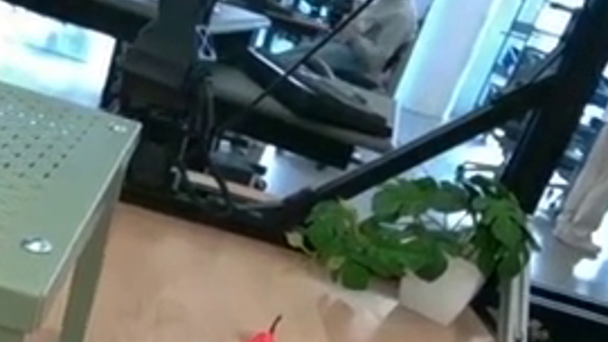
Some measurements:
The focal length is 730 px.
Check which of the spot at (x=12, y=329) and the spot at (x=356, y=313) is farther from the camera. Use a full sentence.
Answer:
Of the pair the spot at (x=12, y=329) and the spot at (x=356, y=313), the one farther out is the spot at (x=356, y=313).
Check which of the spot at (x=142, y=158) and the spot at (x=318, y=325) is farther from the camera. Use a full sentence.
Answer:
Of the pair the spot at (x=142, y=158) and the spot at (x=318, y=325), the one farther out is the spot at (x=142, y=158).
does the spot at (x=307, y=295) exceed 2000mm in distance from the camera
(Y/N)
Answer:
N
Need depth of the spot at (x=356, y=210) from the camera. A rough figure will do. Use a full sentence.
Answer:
From the viewpoint of this photo, the spot at (x=356, y=210) is 746mm away.
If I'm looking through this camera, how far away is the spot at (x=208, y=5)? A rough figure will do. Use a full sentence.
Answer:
The estimated depth of the spot at (x=208, y=5) from the camera is 714mm.
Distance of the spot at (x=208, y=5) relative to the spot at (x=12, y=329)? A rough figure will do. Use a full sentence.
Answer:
Taking depth into account, the spot at (x=12, y=329) and the spot at (x=208, y=5) are 569mm apart.
